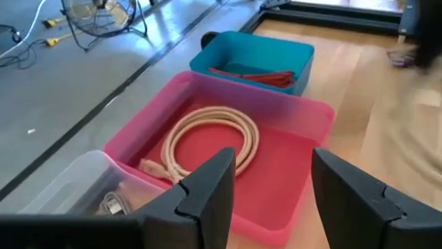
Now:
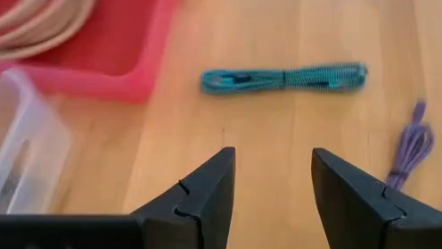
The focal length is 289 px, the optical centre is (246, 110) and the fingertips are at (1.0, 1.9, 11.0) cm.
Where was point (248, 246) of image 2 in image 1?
out of view
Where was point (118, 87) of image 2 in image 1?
[269, 236]
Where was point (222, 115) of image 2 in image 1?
out of view
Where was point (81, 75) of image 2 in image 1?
[245, 221]
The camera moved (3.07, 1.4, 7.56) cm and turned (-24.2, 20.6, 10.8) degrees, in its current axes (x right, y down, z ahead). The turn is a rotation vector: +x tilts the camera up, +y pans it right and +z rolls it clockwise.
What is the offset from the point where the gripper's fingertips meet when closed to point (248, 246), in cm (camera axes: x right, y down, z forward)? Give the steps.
Same point in image 1: out of view, so can't triangulate
Depth by eye ≈ 23.8 cm
Right of the camera = (x − centre x) × depth ÷ focal length = (248 − 246) × 23.8 ÷ 289 = 0.2 cm
Down from the camera = (y − centre y) × depth ÷ focal length = (246 − 110) × 23.8 ÷ 289 = 11.2 cm
Offset = (right, down, depth) − fingertips = (0.2, 11.2, 23.8) − (1.0, 1.9, 11.0) = (-0.8, 9.3, 12.8) cm
Between the fingers? no
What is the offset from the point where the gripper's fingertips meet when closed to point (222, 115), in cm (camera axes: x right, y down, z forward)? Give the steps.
Same point in image 1: out of view, so can't triangulate
Depth by eye ≈ 27.9 cm
Right of the camera = (x − centre x) × depth ÷ focal length = (222 − 246) × 27.9 ÷ 289 = -2.3 cm
Down from the camera = (y − centre y) × depth ÷ focal length = (115 − 110) × 27.9 ÷ 289 = 0.5 cm
Offset = (right, down, depth) − fingertips = (-2.3, 0.5, 27.9) − (1.0, 1.9, 11.0) = (-3.3, -1.4, 16.9) cm
Between the fingers? no
